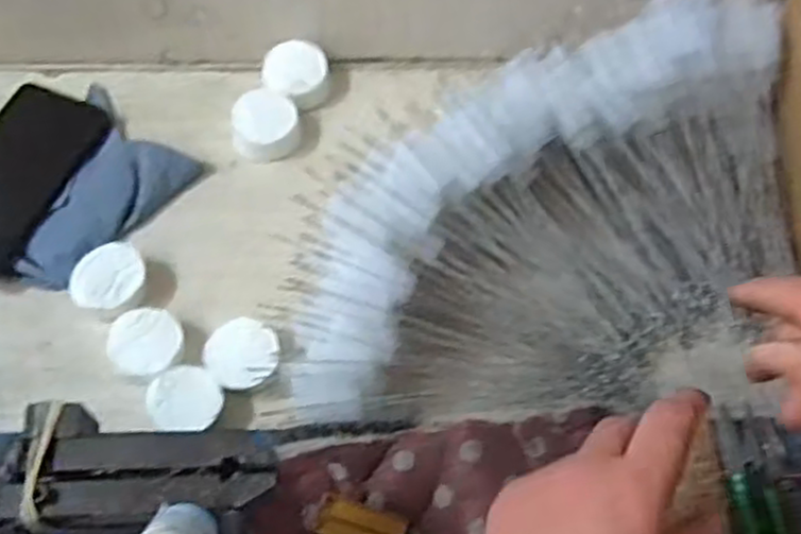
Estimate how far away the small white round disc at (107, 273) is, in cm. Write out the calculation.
Opposite edges: (69, 276), (147, 276)
Actual span ≈ 5.2 cm
Apparent span = 147 - 69 = 78 px
Focal length ≈ 770 px
Distance from the camera = focal length × actual span / apparent span = 770 × 5.2 / 78 = 51.3 cm
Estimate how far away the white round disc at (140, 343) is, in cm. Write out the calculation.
Opposite edges: (105, 343), (183, 343)
Actual span ≈ 5.2 cm
Apparent span = 183 - 105 = 78 px
Distance from the camera = focal length × actual span / apparent span = 770 × 5.2 / 78 = 51.3 cm
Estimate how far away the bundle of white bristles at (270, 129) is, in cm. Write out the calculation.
Opposite edges: (264, 87), (264, 162)
Actual span ≈ 5.5 cm
Apparent span = 162 - 87 = 75 px
Distance from the camera = focal length × actual span / apparent span = 770 × 5.5 / 75 = 56.5 cm
